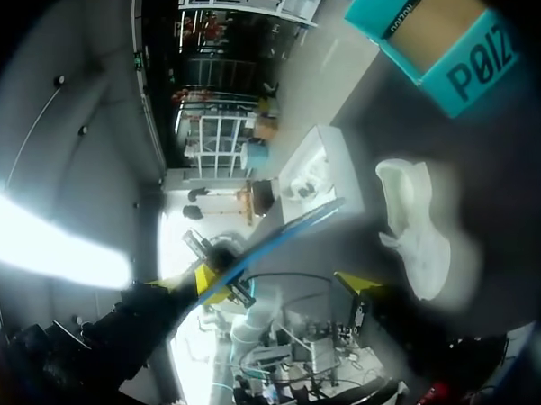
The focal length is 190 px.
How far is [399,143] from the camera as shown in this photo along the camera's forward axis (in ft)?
1.18

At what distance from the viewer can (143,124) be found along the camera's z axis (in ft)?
10.09

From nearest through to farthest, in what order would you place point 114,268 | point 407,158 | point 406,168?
point 406,168
point 407,158
point 114,268

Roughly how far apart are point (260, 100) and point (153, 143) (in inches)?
105.70

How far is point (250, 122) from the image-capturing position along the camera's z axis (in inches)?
127.60

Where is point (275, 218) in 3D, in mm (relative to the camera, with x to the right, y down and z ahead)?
(35, 101, 1221)

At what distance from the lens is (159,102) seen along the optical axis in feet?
11.27

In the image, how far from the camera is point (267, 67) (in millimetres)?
3631

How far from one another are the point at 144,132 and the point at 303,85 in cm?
332.7

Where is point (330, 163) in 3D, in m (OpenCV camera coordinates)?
(0.167, -0.108, 0.500)

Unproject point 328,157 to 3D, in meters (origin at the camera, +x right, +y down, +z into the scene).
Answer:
(0.161, -0.125, 0.506)

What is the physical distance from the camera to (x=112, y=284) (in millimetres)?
1515

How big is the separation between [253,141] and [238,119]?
2.716 ft

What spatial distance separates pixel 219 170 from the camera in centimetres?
518.2

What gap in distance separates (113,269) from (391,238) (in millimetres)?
2589

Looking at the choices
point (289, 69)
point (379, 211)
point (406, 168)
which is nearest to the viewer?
point (406, 168)

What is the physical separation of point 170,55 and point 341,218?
502.8 cm

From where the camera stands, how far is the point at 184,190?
15.659 ft

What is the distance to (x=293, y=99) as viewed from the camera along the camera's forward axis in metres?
2.62

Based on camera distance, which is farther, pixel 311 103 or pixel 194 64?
pixel 194 64

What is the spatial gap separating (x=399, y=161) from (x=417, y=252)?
16.8 cm

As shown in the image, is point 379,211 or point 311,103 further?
point 311,103

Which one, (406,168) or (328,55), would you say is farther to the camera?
(328,55)
